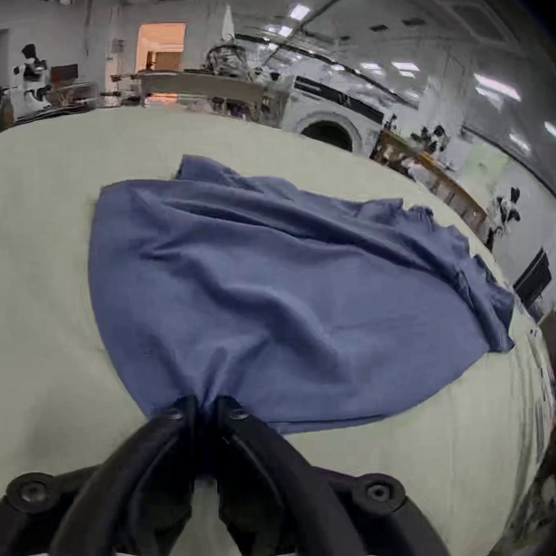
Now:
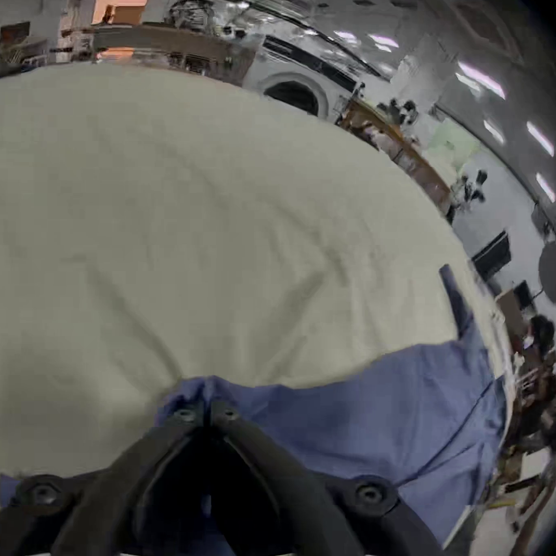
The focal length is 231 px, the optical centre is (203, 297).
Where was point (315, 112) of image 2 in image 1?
[349, 148]
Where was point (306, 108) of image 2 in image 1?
[340, 145]
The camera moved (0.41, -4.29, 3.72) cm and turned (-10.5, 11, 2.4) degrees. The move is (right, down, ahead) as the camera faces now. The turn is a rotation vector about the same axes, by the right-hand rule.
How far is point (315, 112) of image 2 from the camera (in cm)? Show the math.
Same point in image 1: (349, 148)
Lens distortion: too large to triangulate
Depth by eye ≈ 94.6 cm
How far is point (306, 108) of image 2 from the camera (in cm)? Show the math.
Same point in image 1: (340, 145)
Lens distortion: too large to triangulate
Depth by eye ≈ 94.4 cm
